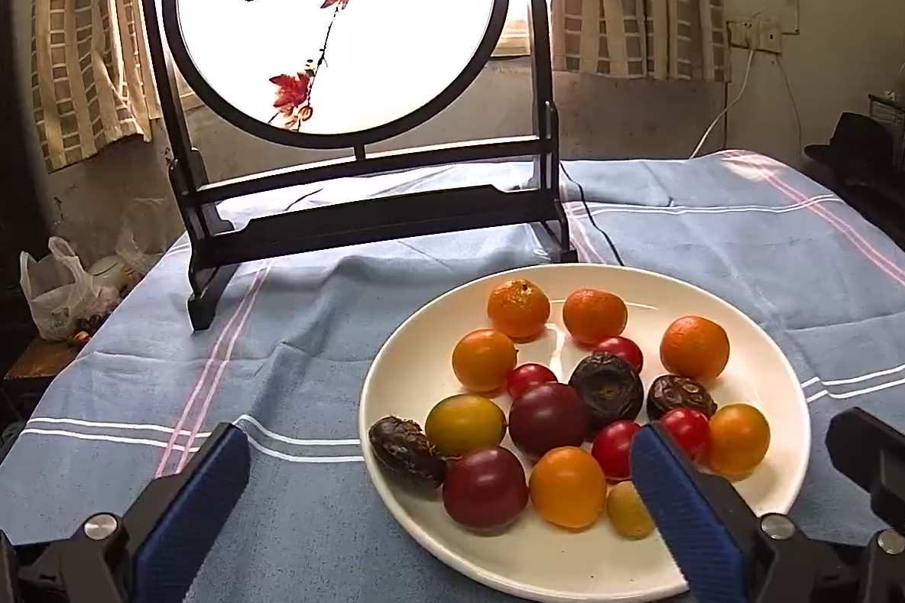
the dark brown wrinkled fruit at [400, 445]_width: 2.3 cm
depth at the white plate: 18.1 cm
